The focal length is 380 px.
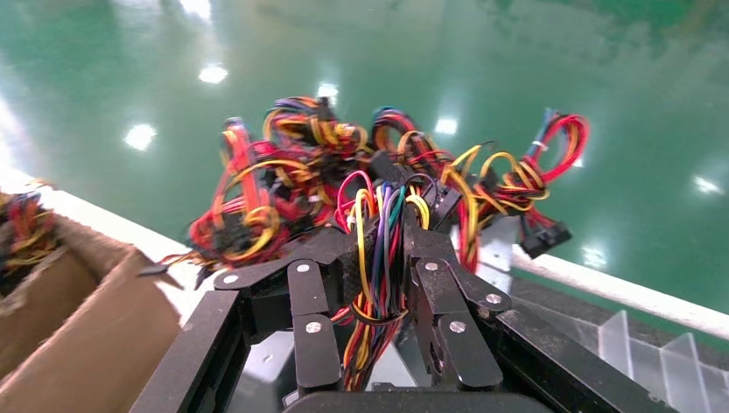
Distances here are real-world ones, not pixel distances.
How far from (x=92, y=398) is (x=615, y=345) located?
56.7 centimetres

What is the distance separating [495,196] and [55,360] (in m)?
0.409

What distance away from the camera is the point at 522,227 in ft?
1.241

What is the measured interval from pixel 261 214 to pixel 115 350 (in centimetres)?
24.2

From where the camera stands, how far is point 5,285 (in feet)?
1.286

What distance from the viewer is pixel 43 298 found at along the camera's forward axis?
38.8 cm

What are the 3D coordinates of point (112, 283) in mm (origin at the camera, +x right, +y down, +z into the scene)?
(-234, 72, 352)

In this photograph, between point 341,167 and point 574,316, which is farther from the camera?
point 574,316

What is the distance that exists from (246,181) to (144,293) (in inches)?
8.00

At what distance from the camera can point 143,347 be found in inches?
16.27

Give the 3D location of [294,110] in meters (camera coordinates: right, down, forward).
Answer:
(-0.068, -0.093, 0.371)

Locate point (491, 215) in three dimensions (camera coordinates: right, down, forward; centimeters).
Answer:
(12.2, 0.9, 36.4)

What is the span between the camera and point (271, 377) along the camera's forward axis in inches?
10.40

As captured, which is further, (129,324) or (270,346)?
(129,324)

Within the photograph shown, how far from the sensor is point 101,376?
366 millimetres

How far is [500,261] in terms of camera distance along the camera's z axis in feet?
1.164

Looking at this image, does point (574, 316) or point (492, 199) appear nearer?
point (492, 199)

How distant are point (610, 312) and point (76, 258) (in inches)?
25.73

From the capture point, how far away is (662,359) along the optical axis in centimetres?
45.5

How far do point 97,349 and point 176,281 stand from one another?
131 mm

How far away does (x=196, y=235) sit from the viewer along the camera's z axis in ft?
1.115
